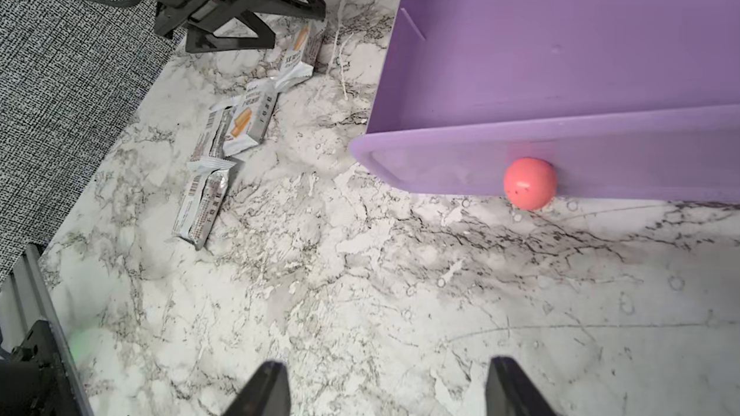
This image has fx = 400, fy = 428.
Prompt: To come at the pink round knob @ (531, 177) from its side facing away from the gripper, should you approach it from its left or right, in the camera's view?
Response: right

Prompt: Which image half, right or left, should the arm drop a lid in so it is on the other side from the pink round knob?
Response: left

